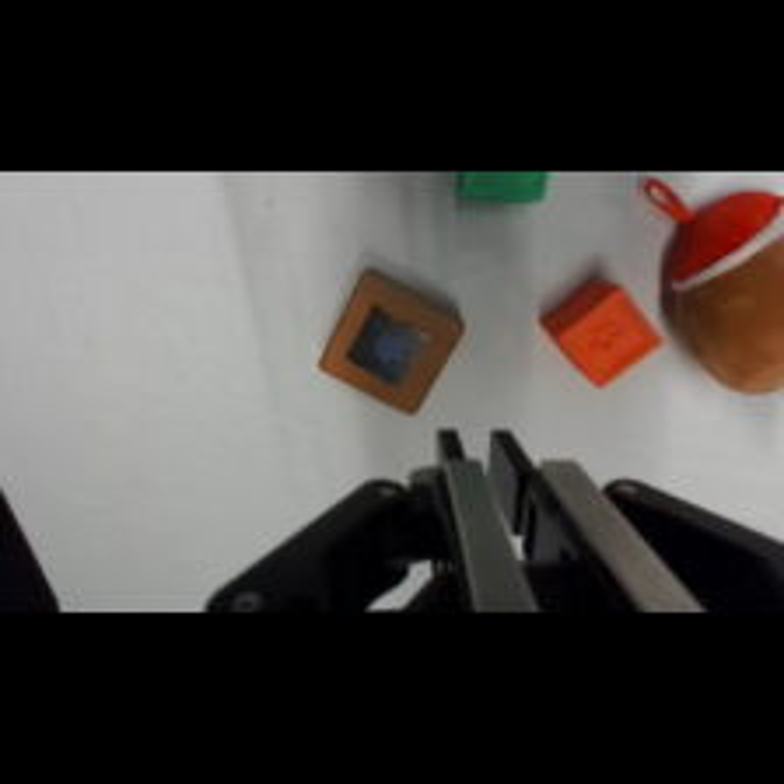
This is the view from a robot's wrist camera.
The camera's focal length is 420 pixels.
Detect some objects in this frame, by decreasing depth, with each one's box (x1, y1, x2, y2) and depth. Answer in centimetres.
- brown wooden block: [318, 270, 466, 413], 33.6 cm
- orange cube: [542, 280, 662, 388], 31.4 cm
- brown plush toy: [644, 182, 784, 396], 29.4 cm

